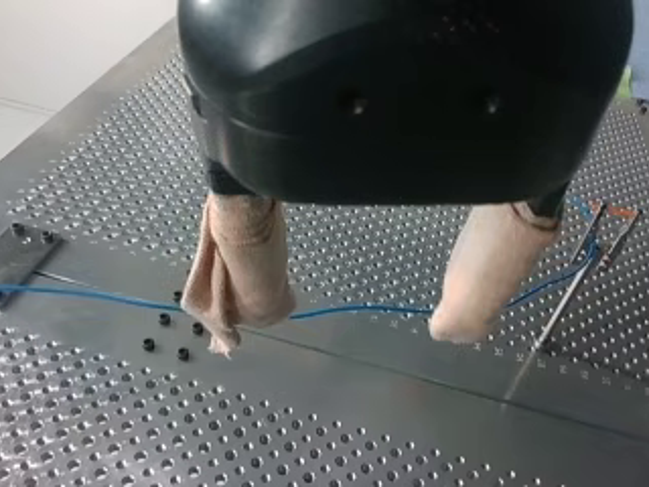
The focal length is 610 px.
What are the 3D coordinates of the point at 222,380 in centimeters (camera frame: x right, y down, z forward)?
(-8.4, 11.2, 50.1)

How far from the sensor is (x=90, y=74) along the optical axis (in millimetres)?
1821

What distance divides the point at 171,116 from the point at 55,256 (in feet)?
0.923

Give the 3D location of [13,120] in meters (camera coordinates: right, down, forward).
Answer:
(-0.941, -0.370, 1.902)

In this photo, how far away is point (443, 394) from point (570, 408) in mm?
114

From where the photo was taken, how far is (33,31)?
177.0cm

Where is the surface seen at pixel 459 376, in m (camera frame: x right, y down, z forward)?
(0.119, 0.117, 0.539)

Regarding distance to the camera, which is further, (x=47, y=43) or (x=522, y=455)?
(x=47, y=43)

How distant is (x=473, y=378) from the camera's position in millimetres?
539

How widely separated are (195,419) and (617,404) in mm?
365

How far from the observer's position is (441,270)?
0.643m

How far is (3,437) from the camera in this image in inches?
17.31

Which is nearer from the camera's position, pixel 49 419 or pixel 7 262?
pixel 49 419

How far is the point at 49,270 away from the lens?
1.855ft

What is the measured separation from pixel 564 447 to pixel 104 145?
57.9 cm

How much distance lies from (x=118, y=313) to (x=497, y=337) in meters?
0.348

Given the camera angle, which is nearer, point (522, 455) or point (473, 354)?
point (522, 455)

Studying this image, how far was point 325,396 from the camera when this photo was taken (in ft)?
1.650

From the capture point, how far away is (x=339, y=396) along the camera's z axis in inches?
19.87

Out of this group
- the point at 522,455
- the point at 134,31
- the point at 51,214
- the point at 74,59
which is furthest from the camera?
the point at 74,59

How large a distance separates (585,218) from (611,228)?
0.032 meters

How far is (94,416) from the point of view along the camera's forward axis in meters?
0.461

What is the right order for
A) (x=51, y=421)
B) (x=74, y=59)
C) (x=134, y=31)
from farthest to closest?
(x=74, y=59) → (x=134, y=31) → (x=51, y=421)
